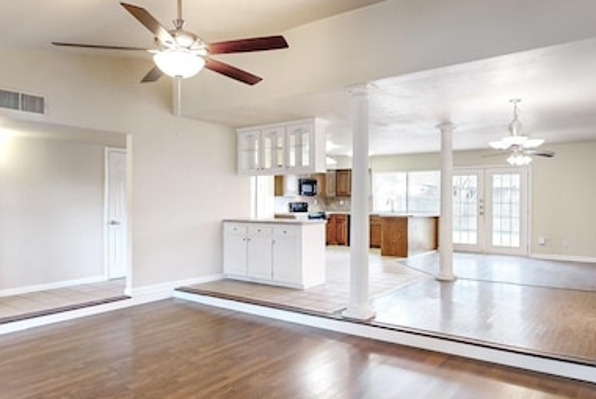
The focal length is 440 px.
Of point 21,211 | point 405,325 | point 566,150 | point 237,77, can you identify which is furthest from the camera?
point 566,150

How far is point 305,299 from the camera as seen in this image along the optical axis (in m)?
5.48

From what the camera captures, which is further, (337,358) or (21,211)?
(21,211)

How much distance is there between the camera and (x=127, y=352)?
4054 millimetres

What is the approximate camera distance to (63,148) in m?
6.28

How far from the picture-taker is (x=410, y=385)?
3349 millimetres

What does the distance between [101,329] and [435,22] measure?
14.7 feet

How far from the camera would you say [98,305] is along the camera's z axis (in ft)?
17.7

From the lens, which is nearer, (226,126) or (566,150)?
(226,126)

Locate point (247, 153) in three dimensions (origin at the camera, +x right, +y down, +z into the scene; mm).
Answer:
(-806, -724, 6973)

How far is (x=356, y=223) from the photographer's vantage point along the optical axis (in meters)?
4.68

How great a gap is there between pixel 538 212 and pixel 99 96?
8.59 meters

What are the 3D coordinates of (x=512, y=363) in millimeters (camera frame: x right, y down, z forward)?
(1779, 1365, 3719)

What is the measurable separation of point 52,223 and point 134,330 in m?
2.46

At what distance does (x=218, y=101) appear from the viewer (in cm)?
562

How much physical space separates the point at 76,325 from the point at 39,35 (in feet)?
9.96

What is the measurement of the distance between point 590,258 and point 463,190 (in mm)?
2818

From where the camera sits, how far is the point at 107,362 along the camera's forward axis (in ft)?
12.5

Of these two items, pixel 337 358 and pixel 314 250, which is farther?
pixel 314 250

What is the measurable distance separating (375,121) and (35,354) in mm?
4948

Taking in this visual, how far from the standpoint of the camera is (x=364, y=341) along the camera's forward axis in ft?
14.4

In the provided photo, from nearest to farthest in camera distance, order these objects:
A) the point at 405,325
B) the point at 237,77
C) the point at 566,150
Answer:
the point at 237,77
the point at 405,325
the point at 566,150

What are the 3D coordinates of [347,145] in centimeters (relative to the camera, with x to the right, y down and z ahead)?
(104, -115, 948)
